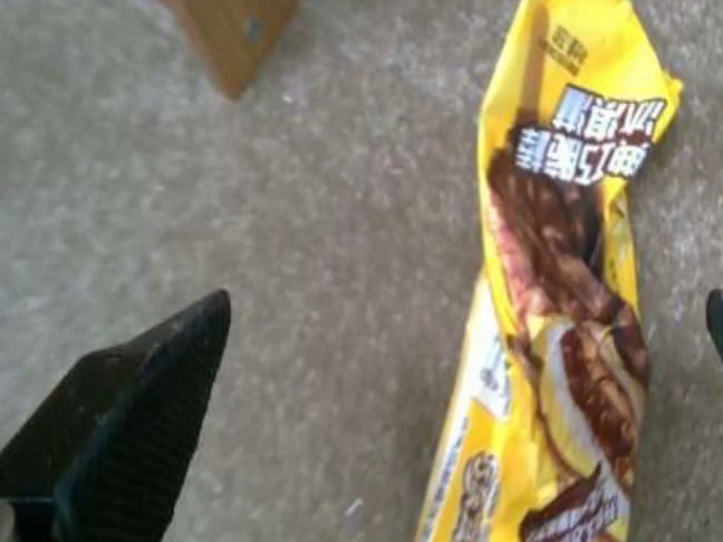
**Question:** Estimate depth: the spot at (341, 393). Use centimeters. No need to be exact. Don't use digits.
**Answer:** Nineteen centimetres

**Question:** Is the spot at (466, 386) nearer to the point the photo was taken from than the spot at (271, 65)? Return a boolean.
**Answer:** True

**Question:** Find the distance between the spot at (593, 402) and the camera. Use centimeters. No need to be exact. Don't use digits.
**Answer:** Fifteen centimetres

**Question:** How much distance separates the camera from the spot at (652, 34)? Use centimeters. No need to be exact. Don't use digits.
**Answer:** Twenty-one centimetres

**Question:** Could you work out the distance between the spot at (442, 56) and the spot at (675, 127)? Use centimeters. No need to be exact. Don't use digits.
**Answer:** Nine centimetres

